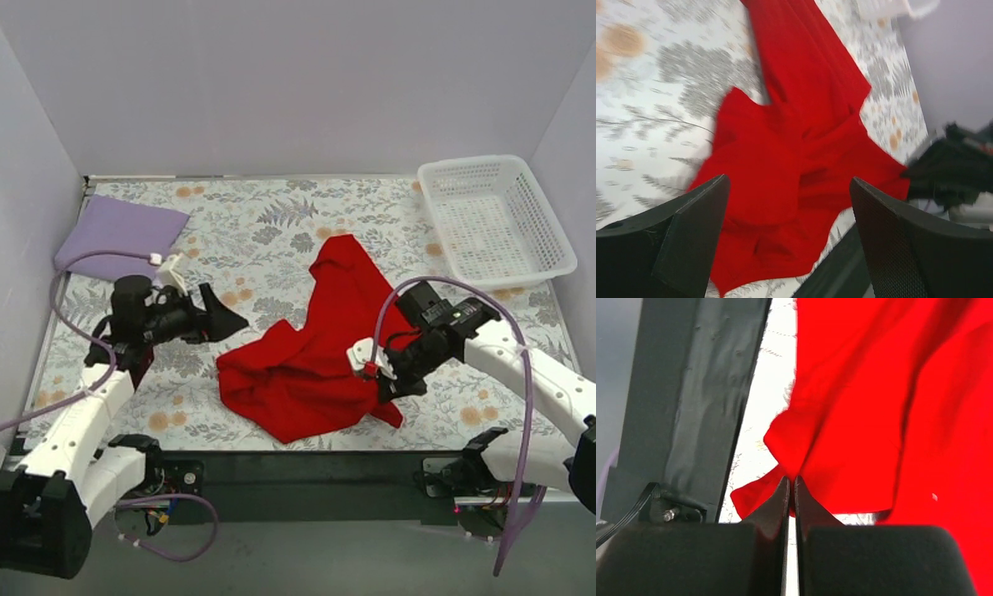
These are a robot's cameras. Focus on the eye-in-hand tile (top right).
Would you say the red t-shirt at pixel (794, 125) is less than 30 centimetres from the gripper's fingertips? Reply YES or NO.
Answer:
YES
